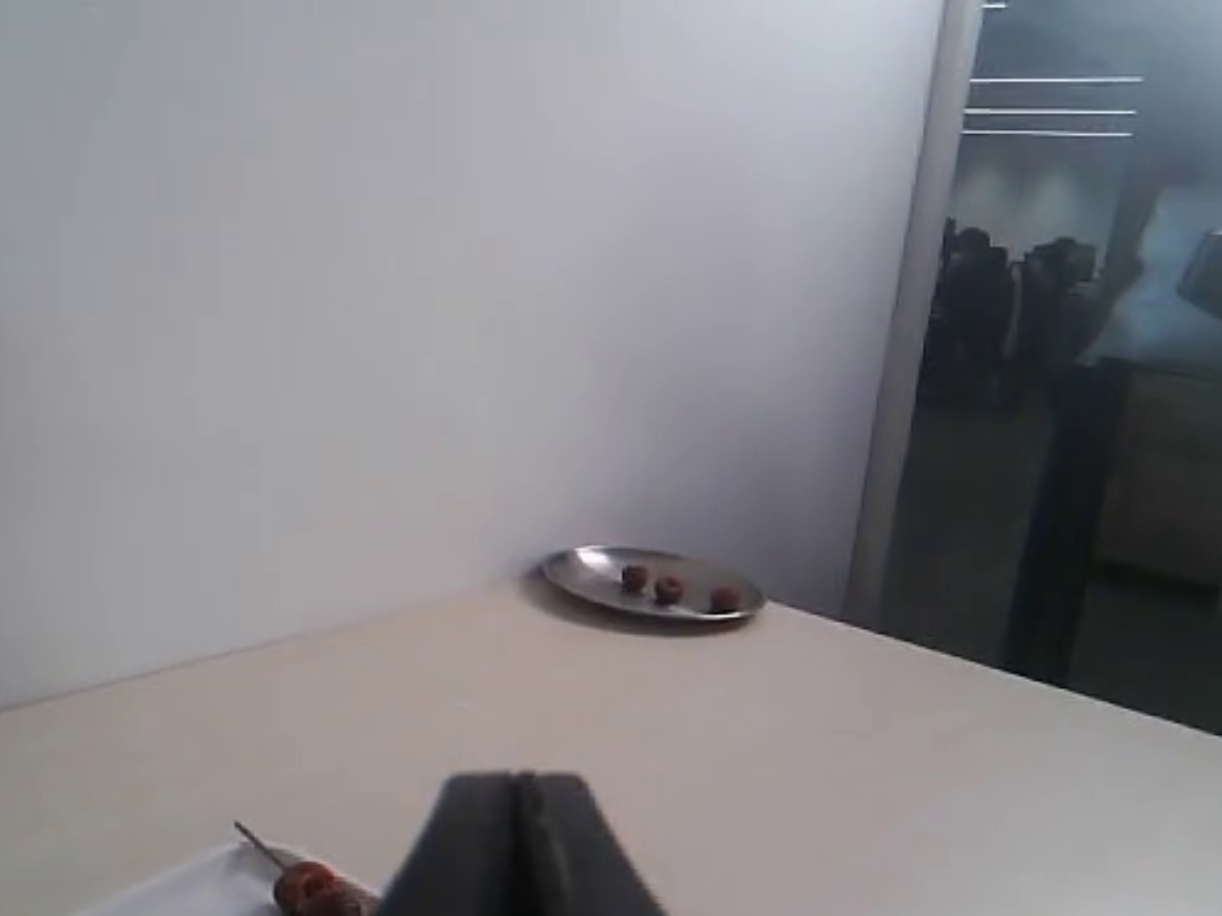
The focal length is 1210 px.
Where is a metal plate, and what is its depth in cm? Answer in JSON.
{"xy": [583, 569], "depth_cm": 112.2}
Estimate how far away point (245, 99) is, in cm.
76.6
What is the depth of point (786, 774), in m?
0.749
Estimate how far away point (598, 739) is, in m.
0.775
